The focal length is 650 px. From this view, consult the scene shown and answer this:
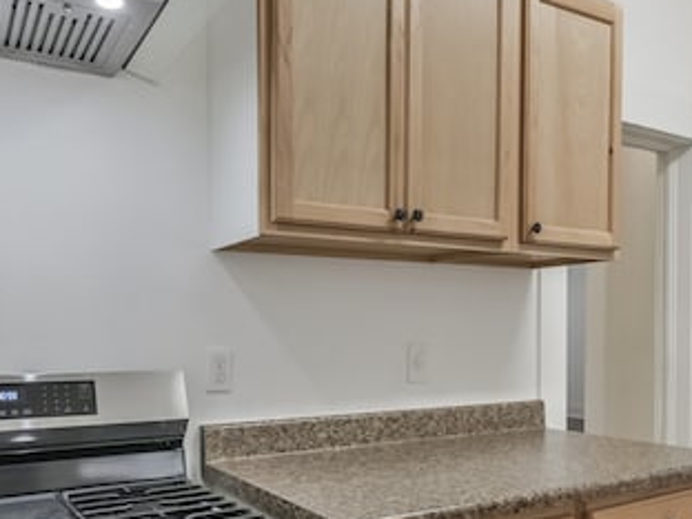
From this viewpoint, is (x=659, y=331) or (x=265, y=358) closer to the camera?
(x=265, y=358)

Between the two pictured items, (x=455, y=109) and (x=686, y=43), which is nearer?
(x=455, y=109)

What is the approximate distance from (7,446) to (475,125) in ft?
4.38

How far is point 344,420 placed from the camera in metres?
1.79

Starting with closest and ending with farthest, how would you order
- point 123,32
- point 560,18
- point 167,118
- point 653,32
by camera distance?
point 123,32 < point 167,118 < point 560,18 < point 653,32

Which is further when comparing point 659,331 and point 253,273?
point 659,331

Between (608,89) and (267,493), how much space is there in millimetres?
1528

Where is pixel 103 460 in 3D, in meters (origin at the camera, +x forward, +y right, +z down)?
(1.33, -0.53, 0.44)

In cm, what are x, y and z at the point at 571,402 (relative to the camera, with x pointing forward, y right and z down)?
(414, 137, 90)

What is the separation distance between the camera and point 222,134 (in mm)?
1617

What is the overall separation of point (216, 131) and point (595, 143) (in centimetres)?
108

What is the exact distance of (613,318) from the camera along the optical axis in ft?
12.4

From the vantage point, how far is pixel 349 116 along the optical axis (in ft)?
5.03

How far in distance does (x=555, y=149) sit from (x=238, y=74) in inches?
35.6

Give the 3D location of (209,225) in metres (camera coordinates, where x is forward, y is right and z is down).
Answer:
(1.66, -0.35, -0.08)

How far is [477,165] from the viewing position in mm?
1739

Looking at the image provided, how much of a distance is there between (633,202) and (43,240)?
3.28 metres

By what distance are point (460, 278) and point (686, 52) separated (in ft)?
5.09

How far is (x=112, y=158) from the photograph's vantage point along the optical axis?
1.55 m

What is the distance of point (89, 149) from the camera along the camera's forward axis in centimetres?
152

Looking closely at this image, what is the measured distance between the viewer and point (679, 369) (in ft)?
9.25

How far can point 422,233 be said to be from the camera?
5.37ft

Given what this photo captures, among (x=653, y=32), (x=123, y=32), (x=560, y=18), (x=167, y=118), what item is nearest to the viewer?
(x=123, y=32)
